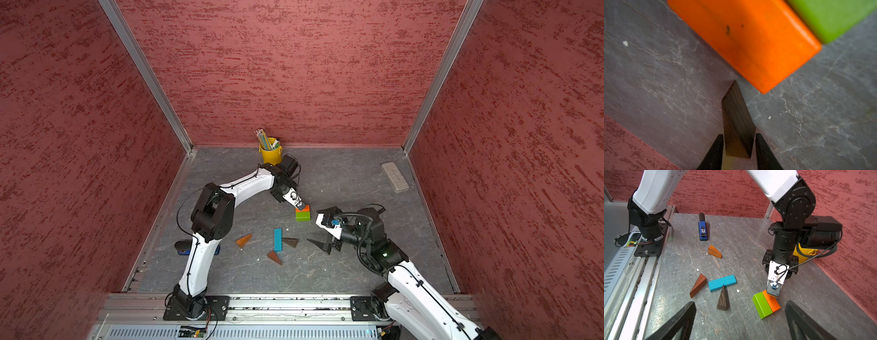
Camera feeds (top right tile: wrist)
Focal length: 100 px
| range to point (688, 141) (inches) | 7.0 |
| nearer the camera, the orange block @ (751, 44) or point (801, 142) | orange block @ (751, 44) |
| sensor-to-point (634, 35) distance (inches) | 3.8 |
| depth reading for point (650, 80) (inches) | 4.8 |
| point (669, 164) vs point (827, 143) farther | point (669, 164) |
